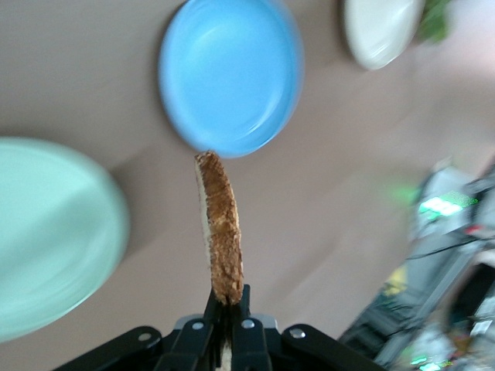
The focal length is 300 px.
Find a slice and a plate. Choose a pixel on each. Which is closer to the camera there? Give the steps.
Slice: pixel (219, 208), depth: about 14.0 cm
Plate: pixel (64, 216), depth: about 31.6 cm
Compare the depths: 14.0 < 31.6
Answer: slice
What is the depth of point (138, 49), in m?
0.32
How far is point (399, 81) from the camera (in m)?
0.63
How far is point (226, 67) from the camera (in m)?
0.38
